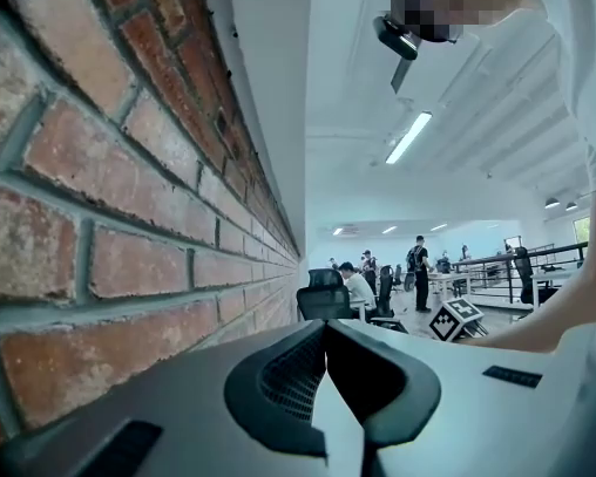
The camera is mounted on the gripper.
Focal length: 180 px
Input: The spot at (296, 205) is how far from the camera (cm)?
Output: 76.7 cm
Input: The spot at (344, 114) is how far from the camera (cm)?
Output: 193.6 cm
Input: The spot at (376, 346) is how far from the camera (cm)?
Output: 7.1 cm
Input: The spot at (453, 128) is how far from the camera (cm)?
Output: 195.4 cm
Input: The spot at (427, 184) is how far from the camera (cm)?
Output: 309.2 cm
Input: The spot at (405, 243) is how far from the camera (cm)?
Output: 404.7 cm
